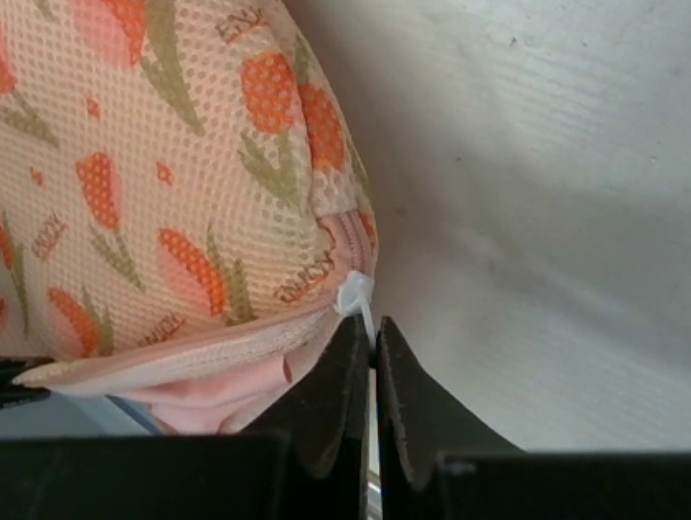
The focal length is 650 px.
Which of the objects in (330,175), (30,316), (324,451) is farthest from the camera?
(30,316)

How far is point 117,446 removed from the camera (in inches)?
1.40

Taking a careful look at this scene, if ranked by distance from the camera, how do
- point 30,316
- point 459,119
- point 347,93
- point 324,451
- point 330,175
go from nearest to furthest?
point 324,451 → point 330,175 → point 459,119 → point 347,93 → point 30,316

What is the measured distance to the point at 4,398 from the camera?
220mm

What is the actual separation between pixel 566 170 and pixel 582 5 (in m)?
0.040

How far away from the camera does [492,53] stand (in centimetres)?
16.4

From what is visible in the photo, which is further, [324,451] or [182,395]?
[182,395]

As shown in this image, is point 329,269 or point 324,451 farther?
point 329,269

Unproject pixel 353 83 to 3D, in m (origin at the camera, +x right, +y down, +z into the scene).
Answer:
(0.003, -0.053, 0.194)

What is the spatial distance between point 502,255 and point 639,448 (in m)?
0.066

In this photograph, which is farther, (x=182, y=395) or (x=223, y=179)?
(x=182, y=395)

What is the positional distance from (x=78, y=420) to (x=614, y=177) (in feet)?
1.119

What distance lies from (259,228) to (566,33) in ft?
0.290

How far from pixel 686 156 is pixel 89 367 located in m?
0.179

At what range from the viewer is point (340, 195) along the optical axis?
0.505 ft

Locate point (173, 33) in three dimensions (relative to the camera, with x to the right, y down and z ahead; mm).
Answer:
(-42, -56, 160)

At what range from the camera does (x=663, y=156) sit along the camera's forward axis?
14.7cm

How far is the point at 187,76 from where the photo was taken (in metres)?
0.160

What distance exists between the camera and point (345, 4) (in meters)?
0.186

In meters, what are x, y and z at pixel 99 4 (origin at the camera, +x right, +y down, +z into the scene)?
(-0.063, -0.066, 0.165)

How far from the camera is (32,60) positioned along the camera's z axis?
0.608ft

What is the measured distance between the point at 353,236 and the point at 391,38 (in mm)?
63

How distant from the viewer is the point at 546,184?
0.168 meters
